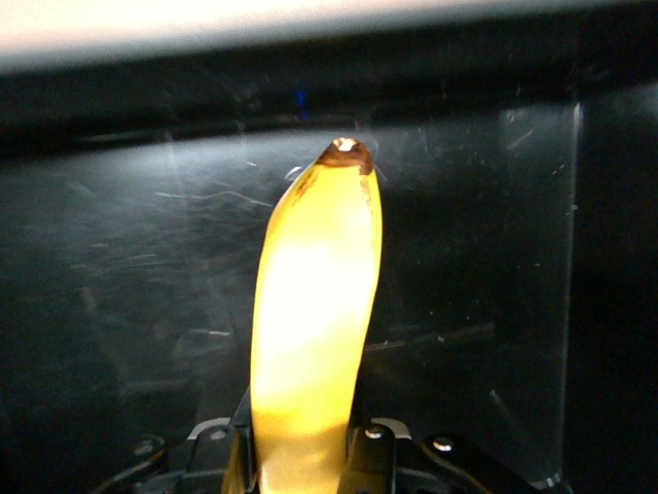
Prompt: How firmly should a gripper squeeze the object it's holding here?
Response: Gently, to avoid bruising it

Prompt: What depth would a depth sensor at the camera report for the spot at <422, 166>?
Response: About 179 millimeters

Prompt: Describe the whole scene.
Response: A yellow banana with a dark brown tip is held upright between the black jaws of a gripper. Behind it is a shiny black surface with scratches and specks, like the inside of a bin or tray. A pale, bright strip runs along the top of the view.

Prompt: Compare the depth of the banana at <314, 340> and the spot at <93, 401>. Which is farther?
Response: The spot at <93, 401>

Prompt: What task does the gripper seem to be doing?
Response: It seems to be picking up or placing a banana in a black container.

